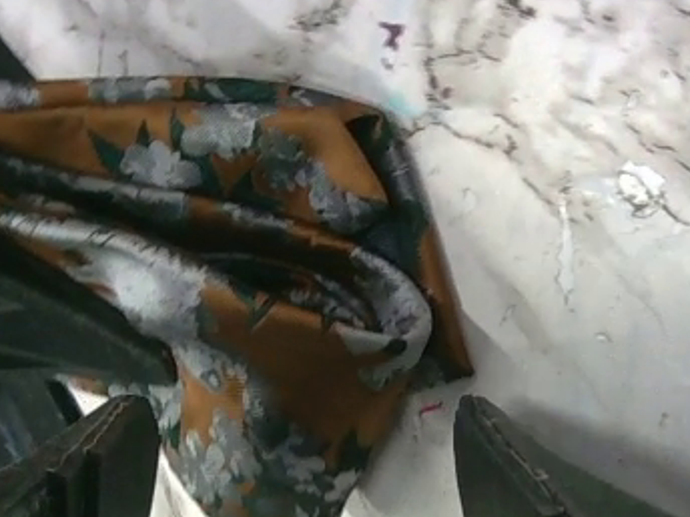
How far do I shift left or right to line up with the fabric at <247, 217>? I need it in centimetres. 1.1 centimetres to the left.
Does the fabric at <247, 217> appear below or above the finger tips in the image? Above.
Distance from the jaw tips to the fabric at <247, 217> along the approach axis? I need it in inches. 1.6 inches.
